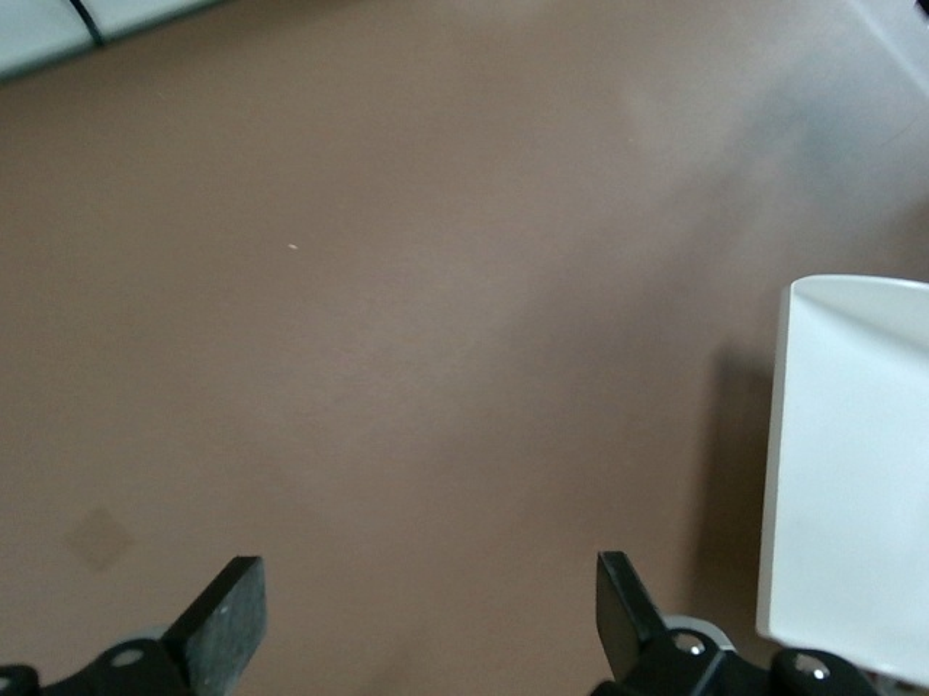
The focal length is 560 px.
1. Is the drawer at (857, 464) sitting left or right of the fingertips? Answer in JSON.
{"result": "right"}
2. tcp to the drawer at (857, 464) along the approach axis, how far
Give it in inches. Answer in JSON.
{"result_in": 9.7}
